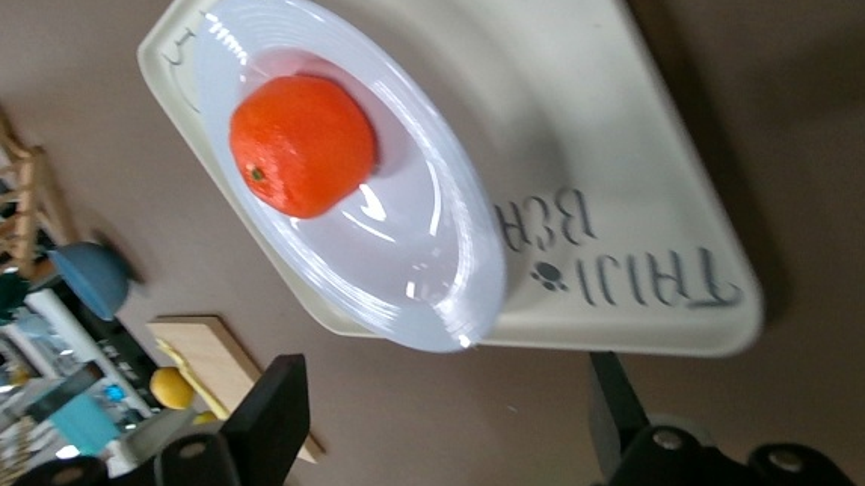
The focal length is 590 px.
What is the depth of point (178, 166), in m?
0.532
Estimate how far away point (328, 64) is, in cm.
29.2
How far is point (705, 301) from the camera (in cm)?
24.7
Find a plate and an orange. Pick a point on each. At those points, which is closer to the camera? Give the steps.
Plate: pixel (444, 245), depth ≈ 32.8 cm
Orange: pixel (299, 145), depth ≈ 27.8 cm
Comparison: 27.8 < 32.8
Answer: orange
